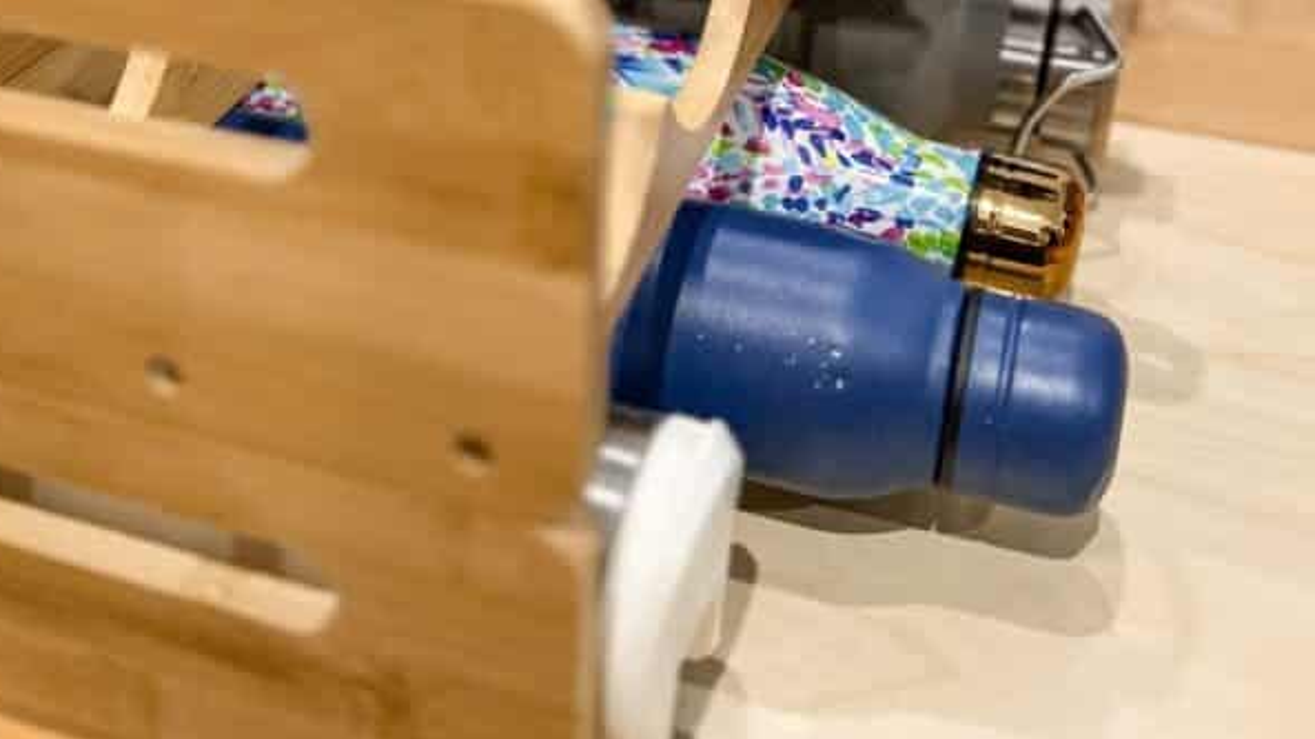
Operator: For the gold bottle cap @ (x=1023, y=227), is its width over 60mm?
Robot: No
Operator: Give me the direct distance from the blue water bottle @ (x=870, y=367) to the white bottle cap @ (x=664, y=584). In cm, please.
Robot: 8.9cm
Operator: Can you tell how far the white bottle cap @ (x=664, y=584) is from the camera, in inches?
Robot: 19.1in
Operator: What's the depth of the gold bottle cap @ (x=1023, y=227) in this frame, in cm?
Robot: 61.7cm
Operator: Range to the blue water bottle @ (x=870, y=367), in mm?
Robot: 552mm
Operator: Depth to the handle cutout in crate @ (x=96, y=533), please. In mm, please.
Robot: 516mm
